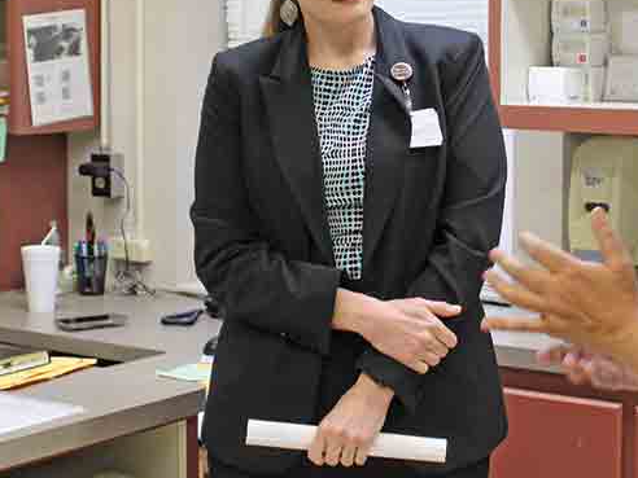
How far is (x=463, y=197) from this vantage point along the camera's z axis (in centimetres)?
243

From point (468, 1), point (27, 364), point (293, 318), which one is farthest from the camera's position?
point (468, 1)

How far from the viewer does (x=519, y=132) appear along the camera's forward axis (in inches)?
151

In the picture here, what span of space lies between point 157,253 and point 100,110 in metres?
0.45

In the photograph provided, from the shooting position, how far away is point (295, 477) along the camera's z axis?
2457 mm

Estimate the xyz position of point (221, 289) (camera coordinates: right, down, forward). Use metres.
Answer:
(-0.15, 0.08, 2.43)

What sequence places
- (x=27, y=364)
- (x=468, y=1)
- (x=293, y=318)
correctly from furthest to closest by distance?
(x=468, y=1) > (x=27, y=364) > (x=293, y=318)

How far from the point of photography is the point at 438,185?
2.42 metres

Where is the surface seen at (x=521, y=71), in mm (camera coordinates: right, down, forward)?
(470, -387, 3562)

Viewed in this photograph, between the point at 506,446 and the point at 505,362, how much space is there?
0.18m

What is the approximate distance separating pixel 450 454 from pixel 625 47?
158 centimetres

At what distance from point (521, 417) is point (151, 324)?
108 centimetres

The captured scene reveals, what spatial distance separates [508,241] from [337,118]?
1.58m

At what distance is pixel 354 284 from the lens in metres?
2.43

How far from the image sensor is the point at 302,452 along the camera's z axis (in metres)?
2.44

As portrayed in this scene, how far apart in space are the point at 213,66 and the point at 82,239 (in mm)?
2126

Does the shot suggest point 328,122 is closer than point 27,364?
Yes

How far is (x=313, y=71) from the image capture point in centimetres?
247

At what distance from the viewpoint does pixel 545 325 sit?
1464 mm

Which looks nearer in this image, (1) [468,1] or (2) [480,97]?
(2) [480,97]

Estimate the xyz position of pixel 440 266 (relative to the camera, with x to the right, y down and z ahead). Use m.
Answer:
(0.19, 0.04, 2.39)

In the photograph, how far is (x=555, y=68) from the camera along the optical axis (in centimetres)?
351

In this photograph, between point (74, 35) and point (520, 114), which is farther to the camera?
point (74, 35)
